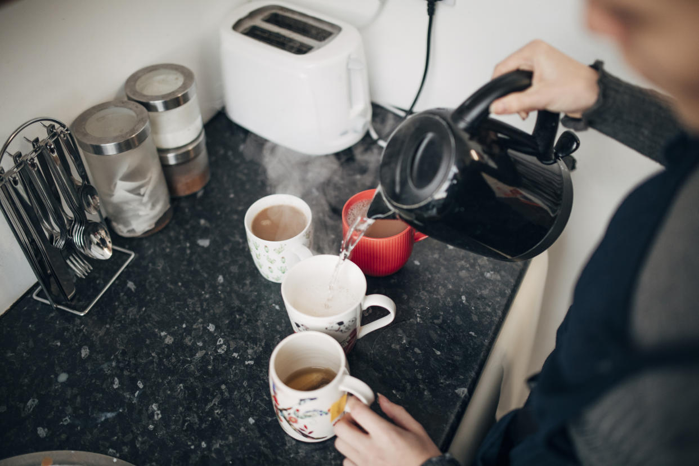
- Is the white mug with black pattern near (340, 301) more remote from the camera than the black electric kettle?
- Yes.
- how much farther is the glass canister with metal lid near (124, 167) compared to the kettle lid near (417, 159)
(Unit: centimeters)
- Depth difference is 18 cm.
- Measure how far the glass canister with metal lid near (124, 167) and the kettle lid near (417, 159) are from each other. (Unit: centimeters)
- They're about 38 cm apart.
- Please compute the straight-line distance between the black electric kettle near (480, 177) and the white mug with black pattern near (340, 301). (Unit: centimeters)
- Looks like 23 cm.
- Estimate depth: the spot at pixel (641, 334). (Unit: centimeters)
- Around 43 cm.
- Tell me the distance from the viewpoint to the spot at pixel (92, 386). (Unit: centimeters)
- Roughly 66 cm from the viewpoint.
